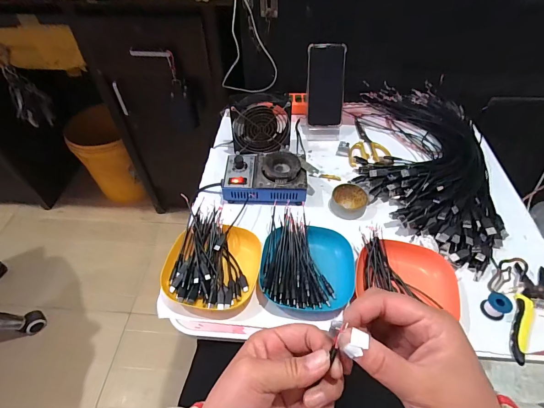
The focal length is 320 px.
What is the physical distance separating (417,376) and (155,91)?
0.825 meters

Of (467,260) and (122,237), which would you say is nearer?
(467,260)

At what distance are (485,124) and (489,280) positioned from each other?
1.582 ft

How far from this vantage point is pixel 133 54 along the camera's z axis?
73.1 cm

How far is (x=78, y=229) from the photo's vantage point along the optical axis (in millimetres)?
1165

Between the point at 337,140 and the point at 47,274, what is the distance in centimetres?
103.6

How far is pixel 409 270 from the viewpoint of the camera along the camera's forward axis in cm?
48.8

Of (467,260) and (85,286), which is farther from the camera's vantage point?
(85,286)

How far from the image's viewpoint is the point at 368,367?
0.211m

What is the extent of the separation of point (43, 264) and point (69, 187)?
13.53 inches

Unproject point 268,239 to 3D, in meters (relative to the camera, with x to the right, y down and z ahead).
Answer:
(-0.006, 0.056, 0.501)

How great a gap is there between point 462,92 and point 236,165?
571 mm

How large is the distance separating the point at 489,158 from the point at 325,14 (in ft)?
1.474

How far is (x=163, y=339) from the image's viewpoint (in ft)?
3.115

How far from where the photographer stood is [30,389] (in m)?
0.929

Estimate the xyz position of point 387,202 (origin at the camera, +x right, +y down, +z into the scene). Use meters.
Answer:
(0.212, -0.003, 0.590)

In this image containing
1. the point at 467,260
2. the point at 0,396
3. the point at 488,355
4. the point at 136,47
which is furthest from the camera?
the point at 0,396

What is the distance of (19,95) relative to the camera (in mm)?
865

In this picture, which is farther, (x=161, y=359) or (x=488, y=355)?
(x=161, y=359)

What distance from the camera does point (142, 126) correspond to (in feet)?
3.004

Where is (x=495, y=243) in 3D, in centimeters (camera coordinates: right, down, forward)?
(36.8, 6.4, 52.8)

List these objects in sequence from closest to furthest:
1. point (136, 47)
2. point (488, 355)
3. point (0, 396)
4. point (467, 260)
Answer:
1. point (488, 355)
2. point (467, 260)
3. point (136, 47)
4. point (0, 396)

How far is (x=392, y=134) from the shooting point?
2.351 ft
